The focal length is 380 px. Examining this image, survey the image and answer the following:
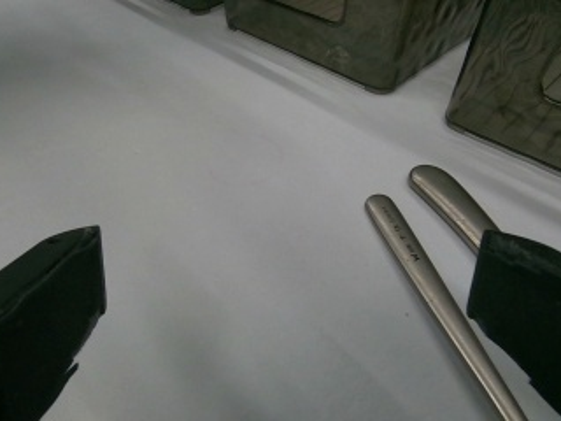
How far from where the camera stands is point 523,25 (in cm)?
16.2

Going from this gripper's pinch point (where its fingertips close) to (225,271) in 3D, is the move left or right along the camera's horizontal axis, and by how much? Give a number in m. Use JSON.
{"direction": "left", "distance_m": 0.021}

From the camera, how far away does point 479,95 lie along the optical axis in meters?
0.191

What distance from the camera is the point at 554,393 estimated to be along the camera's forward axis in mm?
71

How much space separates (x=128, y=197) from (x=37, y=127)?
0.096 m

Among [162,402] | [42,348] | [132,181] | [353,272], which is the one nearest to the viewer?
[42,348]

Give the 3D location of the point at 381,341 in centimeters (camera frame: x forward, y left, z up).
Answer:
(13.5, -3.4, -4.5)

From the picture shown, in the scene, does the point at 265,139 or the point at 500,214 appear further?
the point at 265,139

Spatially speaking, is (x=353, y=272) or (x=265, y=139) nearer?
(x=353, y=272)

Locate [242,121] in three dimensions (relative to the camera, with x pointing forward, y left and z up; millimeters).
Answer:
(218, 22, 51)

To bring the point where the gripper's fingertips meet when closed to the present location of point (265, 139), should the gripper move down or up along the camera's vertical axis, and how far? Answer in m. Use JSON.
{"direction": "up", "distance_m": 0.045}

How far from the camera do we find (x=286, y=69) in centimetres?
25.3

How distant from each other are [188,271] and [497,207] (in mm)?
135

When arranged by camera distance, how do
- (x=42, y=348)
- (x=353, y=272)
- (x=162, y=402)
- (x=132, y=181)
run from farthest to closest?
1. (x=132, y=181)
2. (x=353, y=272)
3. (x=162, y=402)
4. (x=42, y=348)

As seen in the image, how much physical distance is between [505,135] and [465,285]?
3.40 inches

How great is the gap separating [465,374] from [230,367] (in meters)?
0.077

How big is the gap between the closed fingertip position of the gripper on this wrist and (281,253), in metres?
0.048

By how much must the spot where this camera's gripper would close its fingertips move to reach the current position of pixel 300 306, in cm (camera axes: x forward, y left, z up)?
(3.1, -0.9, -2.9)

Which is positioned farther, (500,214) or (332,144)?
(332,144)

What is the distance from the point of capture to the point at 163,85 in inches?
9.74

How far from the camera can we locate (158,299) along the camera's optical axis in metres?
0.146

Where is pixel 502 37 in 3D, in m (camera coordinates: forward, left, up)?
(0.170, -0.094, 0.074)

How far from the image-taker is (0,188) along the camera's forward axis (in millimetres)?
188

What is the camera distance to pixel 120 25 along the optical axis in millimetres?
310

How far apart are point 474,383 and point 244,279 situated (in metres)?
0.084

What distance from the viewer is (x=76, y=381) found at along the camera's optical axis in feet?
0.411

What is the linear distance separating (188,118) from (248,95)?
0.041m
